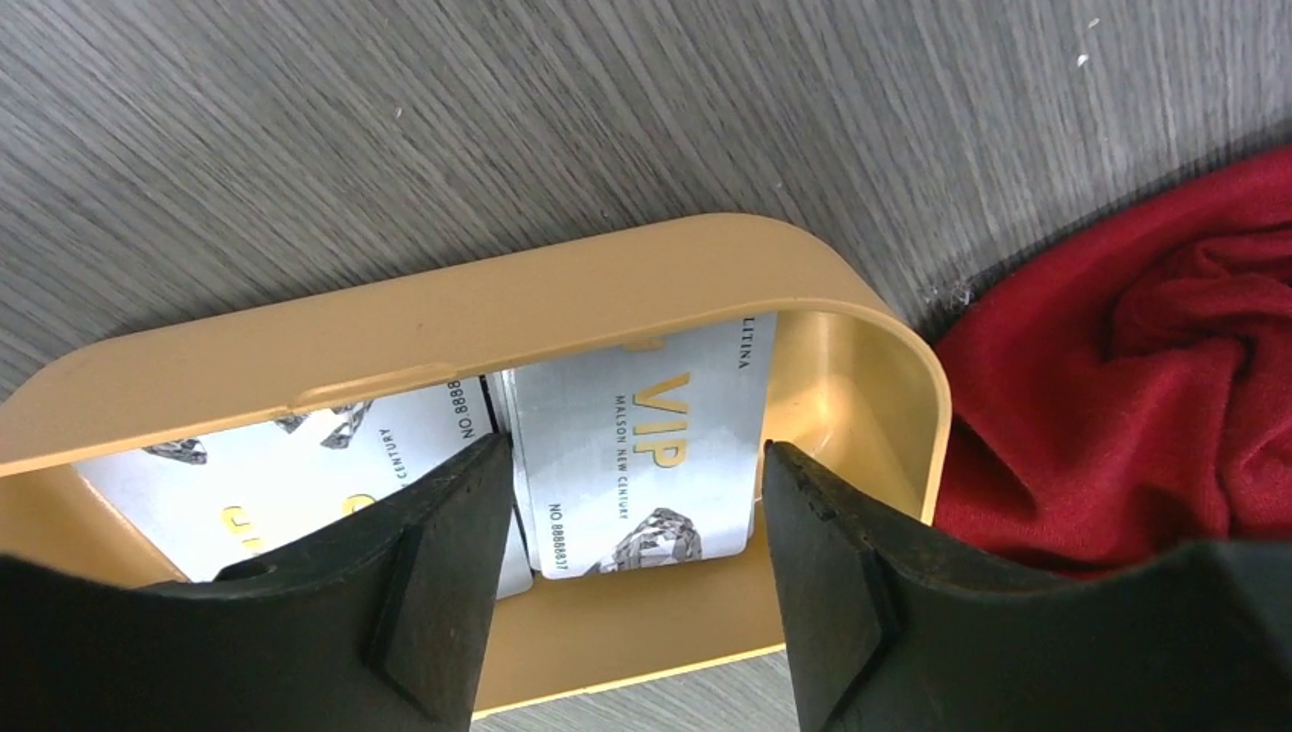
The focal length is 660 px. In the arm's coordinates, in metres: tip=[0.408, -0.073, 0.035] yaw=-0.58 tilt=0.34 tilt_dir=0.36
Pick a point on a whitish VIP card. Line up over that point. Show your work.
Whitish VIP card: at (639, 415)
Spot straight below the gripper: (635, 449)
Offset right in the picture ~ 0.001 m
Offset up in the picture ~ 0.011 m
Picture right, in the arm's axes = (cos(yaw), sin(yaw)) = (cos(-0.58), sin(-0.58)) = (0.836, -0.548)
Picture up, in the arm's axes = (-sin(yaw), cos(yaw)) = (0.548, 0.836)
Move = offset right * picture right + offset up * picture up = 0.001 * (0.836, -0.548) + 0.011 * (0.548, 0.836) = (0.007, 0.009) m
New position = tip + move = (0.408, -0.073) + (0.007, 0.009) = (0.415, -0.064) m
Distance to move = sqrt(0.007**2 + 0.009**2) = 0.011 m
Already lined up (within 0.02 m)? 0.011 < 0.02, so yes
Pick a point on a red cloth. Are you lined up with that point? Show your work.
Red cloth: at (1114, 357)
Spot straight below the gripper: (635, 449)
Offset right in the picture ~ 0.111 m
Offset up in the picture ~ 0.017 m
Picture right, in the arm's axes = (cos(yaw), sin(yaw)) = (cos(-0.58), sin(-0.58)) = (0.836, -0.548)
Picture up, in the arm's axes = (-sin(yaw), cos(yaw)) = (0.548, 0.836)
Move = offset right * picture right + offset up * picture up = 0.111 * (0.836, -0.548) + 0.017 * (0.548, 0.836) = (0.102, -0.047) m
New position = tip + move = (0.408, -0.073) + (0.102, -0.047) = (0.510, -0.120) m
Distance to move = sqrt(0.102**2 + (-0.047)**2) = 0.112 m
Lined up (within 0.02 m)? 0.112 >= 0.02, so no
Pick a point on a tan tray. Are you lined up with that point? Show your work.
Tan tray: at (249, 366)
Spot straight below the gripper: (635, 449)
Offset right in the picture ~ -0.067 m
Offset up in the picture ~ 0.037 m
Picture right, in the arm's axes = (cos(yaw), sin(yaw)) = (cos(-0.58), sin(-0.58)) = (0.836, -0.548)
Picture up, in the arm's axes = (-sin(yaw), cos(yaw)) = (0.548, 0.836)
Move = offset right * picture right + offset up * picture up = -0.067 * (0.836, -0.548) + 0.037 * (0.548, 0.836) = (-0.036, 0.068) m
New position = tip + move = (0.408, -0.073) + (-0.036, 0.068) = (0.372, -0.005) m
Distance to move = sqrt((-0.036)**2 + 0.068**2) = 0.077 m
Lined up (within 0.02 m)? 0.077 >= 0.02, so no
